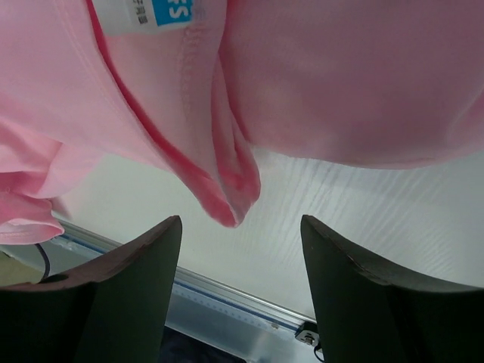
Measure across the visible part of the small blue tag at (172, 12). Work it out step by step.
Actual size ≈ 1.0 cm
Edge pixels: (154, 12), (190, 12)
Size in pixels = 190 - 154 = 36 px
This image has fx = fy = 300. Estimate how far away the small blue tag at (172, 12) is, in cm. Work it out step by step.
Distance from the camera = focal length * actual size / size in pixels = 300 * 1.0 / 36 = 8.3 cm
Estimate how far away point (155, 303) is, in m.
0.11
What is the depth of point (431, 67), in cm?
9.2
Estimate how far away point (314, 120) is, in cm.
12.0
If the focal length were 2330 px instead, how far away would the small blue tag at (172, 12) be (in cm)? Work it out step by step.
Distance from the camera = focal length * actual size / size in pixels = 2330 * 1.0 / 36 = 64.7 cm
